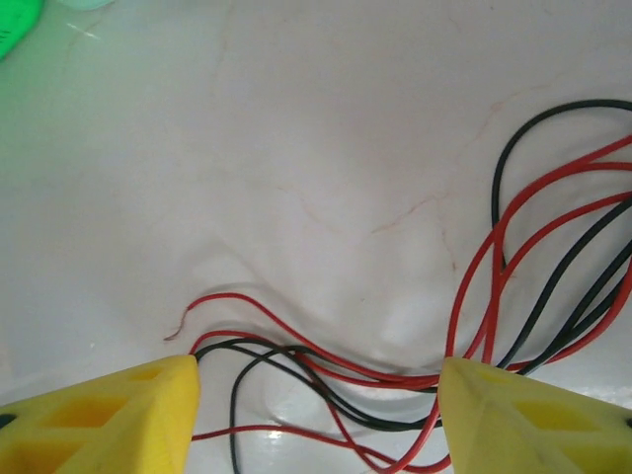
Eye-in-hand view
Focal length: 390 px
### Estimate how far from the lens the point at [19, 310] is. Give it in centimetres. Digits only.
37.5

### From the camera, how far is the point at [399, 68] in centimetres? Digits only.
19.3

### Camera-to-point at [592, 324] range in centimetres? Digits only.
16.5

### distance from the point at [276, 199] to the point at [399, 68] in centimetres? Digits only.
9.8

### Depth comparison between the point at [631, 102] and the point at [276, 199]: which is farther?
point at [276, 199]

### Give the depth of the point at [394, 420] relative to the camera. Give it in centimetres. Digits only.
20.9

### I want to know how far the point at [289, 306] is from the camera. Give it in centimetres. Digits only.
23.3

